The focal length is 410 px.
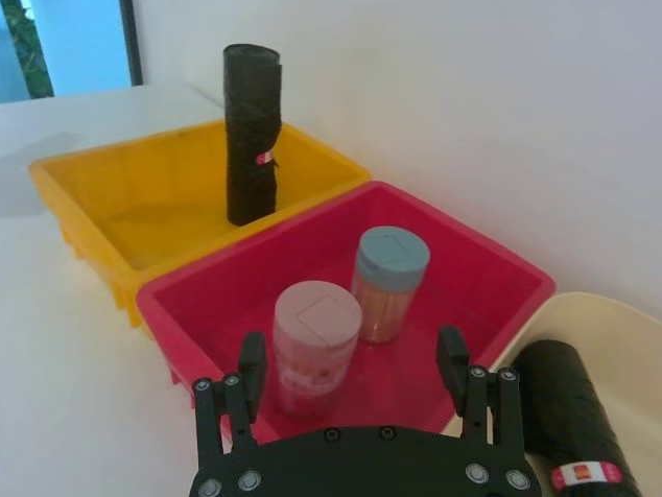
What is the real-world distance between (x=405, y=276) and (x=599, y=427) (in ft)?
0.47

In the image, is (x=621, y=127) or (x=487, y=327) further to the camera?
(x=487, y=327)

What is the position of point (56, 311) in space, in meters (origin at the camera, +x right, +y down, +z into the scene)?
(-0.208, 0.048, 0.310)

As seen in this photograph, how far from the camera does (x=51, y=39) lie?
3.359 ft

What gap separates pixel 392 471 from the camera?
97mm

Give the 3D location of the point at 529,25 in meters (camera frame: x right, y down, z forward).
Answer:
(0.150, -0.168, 0.306)

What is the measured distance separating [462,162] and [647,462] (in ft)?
0.89

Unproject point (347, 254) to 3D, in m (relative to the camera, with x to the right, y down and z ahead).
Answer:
(0.016, 0.005, 0.391)

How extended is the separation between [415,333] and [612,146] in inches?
8.01

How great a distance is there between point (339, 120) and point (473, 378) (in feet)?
1.26

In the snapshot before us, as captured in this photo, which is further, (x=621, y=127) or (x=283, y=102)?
(x=283, y=102)

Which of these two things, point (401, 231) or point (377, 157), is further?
point (377, 157)

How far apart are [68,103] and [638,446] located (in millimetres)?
725

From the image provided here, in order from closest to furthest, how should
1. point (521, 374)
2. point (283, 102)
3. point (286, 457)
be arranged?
point (286, 457)
point (521, 374)
point (283, 102)

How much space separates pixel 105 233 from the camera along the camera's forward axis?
14.78 inches

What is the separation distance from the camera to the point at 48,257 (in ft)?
1.14

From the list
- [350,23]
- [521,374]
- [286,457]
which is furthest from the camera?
[350,23]

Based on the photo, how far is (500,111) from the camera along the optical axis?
345mm

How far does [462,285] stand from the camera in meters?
0.35

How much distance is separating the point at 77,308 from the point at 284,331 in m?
0.19

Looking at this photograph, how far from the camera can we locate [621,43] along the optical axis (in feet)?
0.89

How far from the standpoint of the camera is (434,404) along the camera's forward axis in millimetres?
289

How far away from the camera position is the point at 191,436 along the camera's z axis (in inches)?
9.94
